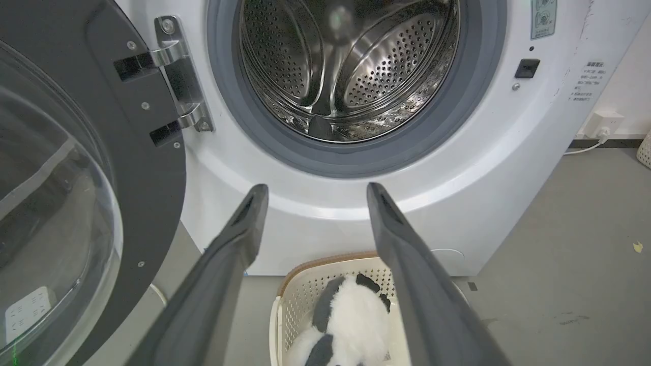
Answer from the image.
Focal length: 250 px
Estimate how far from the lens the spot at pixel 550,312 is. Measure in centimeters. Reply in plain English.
From the viewpoint of this photo, the spot at pixel 550,312 is 54.3 cm away.
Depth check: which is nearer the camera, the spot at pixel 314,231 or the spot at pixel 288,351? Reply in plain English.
Measured from the camera, the closer of the spot at pixel 314,231 and the spot at pixel 288,351 is the spot at pixel 288,351.
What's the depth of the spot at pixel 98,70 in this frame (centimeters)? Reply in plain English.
Relative to the camera, the spot at pixel 98,70 sits at a depth of 22.0 cm.
